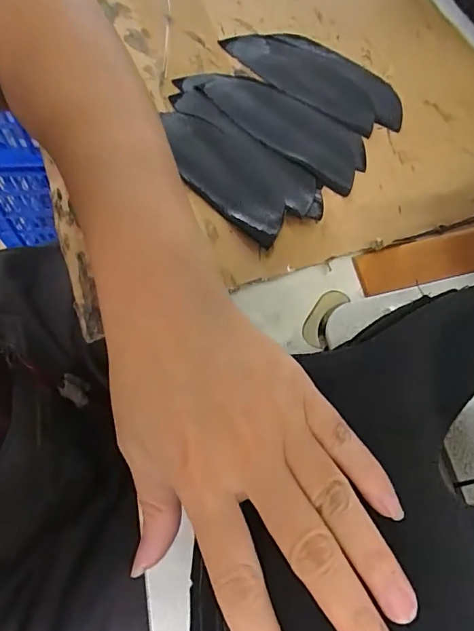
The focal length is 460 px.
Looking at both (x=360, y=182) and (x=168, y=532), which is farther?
(x=360, y=182)

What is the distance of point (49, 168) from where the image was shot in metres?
0.311

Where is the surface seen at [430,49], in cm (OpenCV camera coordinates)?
(15.6, -21.6, 37.2)

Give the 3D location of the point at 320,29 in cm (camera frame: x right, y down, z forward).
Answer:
(7.0, -24.0, 38.5)

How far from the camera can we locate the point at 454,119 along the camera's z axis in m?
0.344

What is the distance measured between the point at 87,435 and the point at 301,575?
327 millimetres

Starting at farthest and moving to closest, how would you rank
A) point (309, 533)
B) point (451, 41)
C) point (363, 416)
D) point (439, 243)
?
point (451, 41) → point (439, 243) → point (363, 416) → point (309, 533)

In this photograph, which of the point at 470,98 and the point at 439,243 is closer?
the point at 439,243

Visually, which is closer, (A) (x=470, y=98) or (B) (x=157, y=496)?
(B) (x=157, y=496)

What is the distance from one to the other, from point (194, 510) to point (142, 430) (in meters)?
0.035

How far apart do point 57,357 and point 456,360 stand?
359 mm

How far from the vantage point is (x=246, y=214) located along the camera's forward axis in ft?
0.972

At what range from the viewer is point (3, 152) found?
781 mm

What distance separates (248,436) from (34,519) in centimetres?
28.5

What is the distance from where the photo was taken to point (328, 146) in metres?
0.323

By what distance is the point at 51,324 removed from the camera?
448 millimetres

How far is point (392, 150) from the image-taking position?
32.6 centimetres

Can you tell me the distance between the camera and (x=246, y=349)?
0.594ft

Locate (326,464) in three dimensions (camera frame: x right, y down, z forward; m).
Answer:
(0.034, 0.056, 0.174)

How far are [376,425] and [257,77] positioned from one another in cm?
28.3

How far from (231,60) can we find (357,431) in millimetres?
303

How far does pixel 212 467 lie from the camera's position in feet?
0.534

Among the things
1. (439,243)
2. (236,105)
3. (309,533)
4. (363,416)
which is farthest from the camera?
(236,105)
